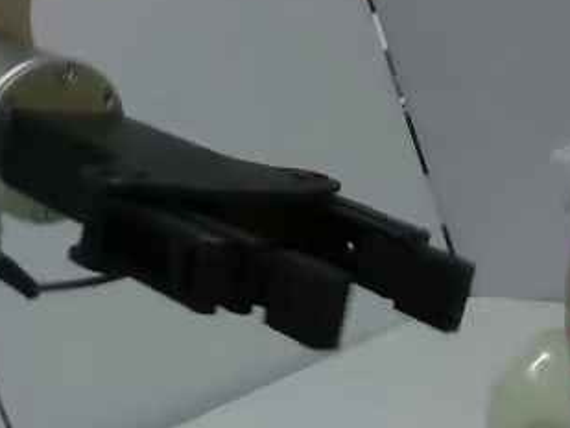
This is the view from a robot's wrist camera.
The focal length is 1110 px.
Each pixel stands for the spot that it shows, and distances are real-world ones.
Please give distance of the spot at x=275, y=154 from the spot at x=427, y=334.
Answer: 19.1 cm
Let me know the depth of the spot at x=497, y=371.
Answer: 75.4 cm
depth of the spot at x=152, y=34
Answer: 88.7 cm
Distance of the spot at x=257, y=54 relative to the spot at x=233, y=23?
Answer: 3.2 cm
Camera-to-spot at x=233, y=23 range?
Answer: 90.8 cm
Work out how far the spot at x=511, y=281 is from the spot at x=152, y=34.
Answer: 35.0 cm
